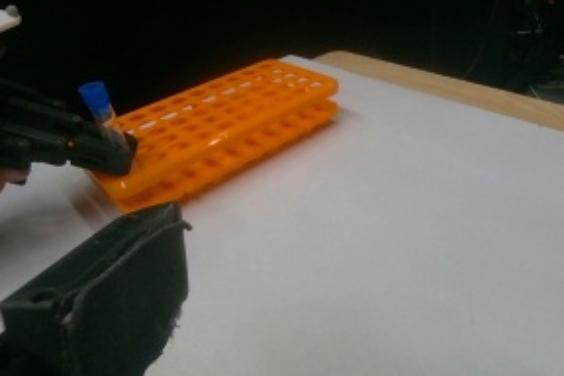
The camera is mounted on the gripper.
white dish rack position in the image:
Can't see any white dish rack
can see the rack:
Yes
